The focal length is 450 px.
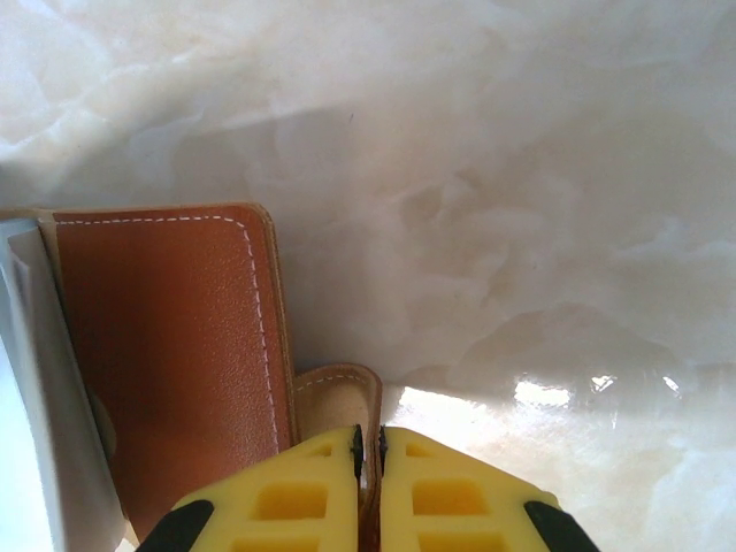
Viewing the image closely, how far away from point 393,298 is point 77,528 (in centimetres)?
10.3

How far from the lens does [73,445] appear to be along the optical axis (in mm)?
115

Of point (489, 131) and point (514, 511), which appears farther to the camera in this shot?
point (489, 131)

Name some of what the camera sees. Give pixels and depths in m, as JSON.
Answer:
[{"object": "tan leather strap", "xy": [340, 392], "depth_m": 0.110}]

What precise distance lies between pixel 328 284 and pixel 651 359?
0.071 m

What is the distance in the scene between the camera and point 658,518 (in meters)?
0.104

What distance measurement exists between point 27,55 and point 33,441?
93 mm

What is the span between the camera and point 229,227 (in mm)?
92

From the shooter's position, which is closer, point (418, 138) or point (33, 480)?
point (418, 138)

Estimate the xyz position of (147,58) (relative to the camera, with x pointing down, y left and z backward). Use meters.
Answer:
(-0.049, 0.049, -0.099)

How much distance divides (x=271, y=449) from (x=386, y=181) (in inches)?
2.59

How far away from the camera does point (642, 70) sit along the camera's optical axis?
8.0 cm

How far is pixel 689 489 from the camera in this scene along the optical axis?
0.101m

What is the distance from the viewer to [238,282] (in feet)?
0.312

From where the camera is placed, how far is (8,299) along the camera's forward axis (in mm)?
104

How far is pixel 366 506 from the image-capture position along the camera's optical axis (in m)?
0.081

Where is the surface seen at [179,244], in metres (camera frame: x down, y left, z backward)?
(-0.008, 0.040, -0.096)

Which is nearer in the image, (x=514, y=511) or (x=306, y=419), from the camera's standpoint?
(x=514, y=511)
